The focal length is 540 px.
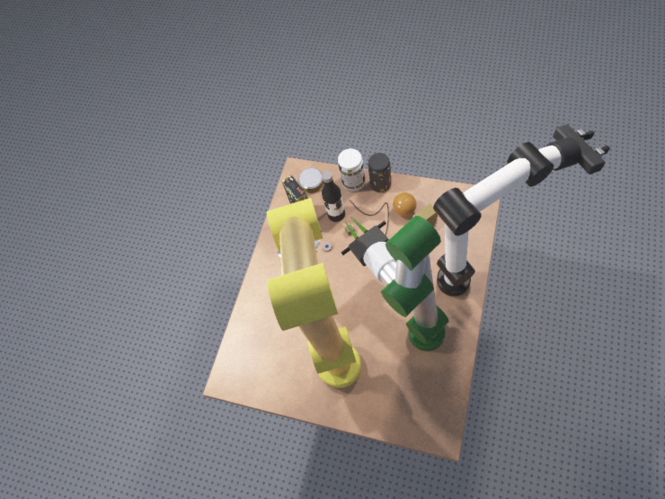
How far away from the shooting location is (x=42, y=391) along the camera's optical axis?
253.5 centimetres

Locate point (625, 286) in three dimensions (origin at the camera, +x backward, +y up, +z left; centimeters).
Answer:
(-239.2, -16.3, -129.6)

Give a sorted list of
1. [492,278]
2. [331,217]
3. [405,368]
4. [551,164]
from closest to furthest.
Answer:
[551,164]
[405,368]
[331,217]
[492,278]

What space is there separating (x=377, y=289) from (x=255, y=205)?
1.329 m

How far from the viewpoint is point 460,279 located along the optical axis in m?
1.531

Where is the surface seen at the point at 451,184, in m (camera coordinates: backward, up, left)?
(-1.809, 0.216, -0.398)

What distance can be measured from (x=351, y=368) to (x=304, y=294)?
65.6cm

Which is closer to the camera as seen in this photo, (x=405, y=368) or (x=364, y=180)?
(x=405, y=368)

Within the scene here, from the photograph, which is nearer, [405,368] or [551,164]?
[551,164]

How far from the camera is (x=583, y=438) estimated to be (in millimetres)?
2144

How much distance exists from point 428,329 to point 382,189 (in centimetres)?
54.9

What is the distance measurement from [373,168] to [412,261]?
66.1 cm

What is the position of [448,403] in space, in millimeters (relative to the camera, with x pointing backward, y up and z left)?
(-1500, -426, -323)

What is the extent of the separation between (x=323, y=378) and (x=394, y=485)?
885 mm

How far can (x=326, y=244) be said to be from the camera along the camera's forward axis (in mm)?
1760

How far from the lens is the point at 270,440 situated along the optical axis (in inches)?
90.59

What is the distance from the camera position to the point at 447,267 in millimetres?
1517

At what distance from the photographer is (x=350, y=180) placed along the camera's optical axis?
178.0 cm

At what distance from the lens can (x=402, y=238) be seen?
1124 millimetres

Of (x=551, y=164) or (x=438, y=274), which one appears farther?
(x=438, y=274)

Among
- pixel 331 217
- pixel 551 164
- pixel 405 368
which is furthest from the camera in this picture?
pixel 331 217

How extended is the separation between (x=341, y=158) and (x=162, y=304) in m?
1.371

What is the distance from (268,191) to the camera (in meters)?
2.868
